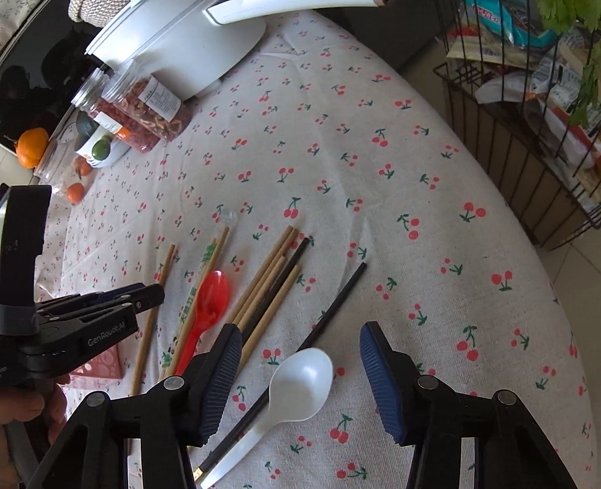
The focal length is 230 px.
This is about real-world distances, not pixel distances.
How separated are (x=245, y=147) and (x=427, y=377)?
246 mm

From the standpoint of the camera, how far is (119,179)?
0.360 meters

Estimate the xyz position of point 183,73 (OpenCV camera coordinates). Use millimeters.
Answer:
(-150, -228, 276)

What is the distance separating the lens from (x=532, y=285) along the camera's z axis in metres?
0.118

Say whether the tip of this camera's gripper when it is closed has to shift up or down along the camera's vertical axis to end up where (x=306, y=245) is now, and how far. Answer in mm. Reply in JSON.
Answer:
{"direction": "up", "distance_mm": 42}

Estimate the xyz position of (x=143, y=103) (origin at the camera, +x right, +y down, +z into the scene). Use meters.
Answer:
(-0.190, -0.180, 0.258)

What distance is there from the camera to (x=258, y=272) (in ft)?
0.641

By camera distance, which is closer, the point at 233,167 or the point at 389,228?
the point at 389,228

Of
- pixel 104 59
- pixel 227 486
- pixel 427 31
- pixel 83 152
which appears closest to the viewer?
pixel 227 486

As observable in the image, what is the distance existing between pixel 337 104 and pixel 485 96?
20.4 cm

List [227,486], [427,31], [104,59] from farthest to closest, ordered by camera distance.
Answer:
[427,31] → [104,59] → [227,486]

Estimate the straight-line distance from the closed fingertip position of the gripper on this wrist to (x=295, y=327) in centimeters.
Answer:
4.7

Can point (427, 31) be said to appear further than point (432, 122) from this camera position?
Yes

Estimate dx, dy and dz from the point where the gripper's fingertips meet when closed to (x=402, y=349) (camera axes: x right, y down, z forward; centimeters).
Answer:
(5.5, 1.7, 1.2)

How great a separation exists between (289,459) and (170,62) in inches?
16.17

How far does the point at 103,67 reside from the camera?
9.35 inches

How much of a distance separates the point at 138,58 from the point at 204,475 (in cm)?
43.4

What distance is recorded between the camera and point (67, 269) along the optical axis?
1.197 feet

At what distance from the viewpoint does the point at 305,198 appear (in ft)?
0.668

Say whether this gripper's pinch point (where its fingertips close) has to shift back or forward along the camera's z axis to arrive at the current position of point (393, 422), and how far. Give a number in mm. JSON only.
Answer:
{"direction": "back", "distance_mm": 61}

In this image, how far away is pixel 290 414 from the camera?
0.151 m

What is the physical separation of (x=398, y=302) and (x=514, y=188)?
329 mm

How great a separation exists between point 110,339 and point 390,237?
177 mm

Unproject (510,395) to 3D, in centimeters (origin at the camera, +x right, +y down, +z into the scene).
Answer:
(6.5, 4.5, 6.0)

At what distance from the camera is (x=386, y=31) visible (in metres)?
0.457

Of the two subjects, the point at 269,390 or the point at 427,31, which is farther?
the point at 427,31

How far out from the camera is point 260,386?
0.170m
